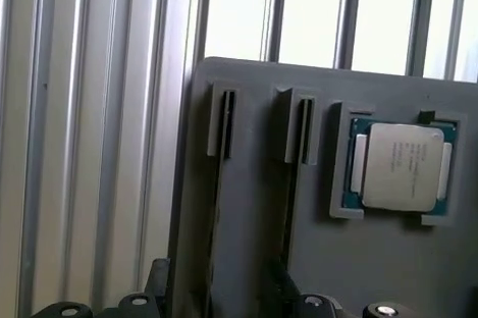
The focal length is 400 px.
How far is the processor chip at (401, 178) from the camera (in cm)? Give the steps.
Physical span: about 4.2 cm
Endpoints: (398, 208), (408, 125)
Apparent span = sqrt((408 - 398)^2 + (208 - 125)^2) = 84 px
Distance = focal length * physical span / apparent span = 400 * 4.2 / 84 = 20.0 cm
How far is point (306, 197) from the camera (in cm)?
21.1
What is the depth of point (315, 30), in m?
0.21
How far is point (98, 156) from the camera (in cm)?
21.7
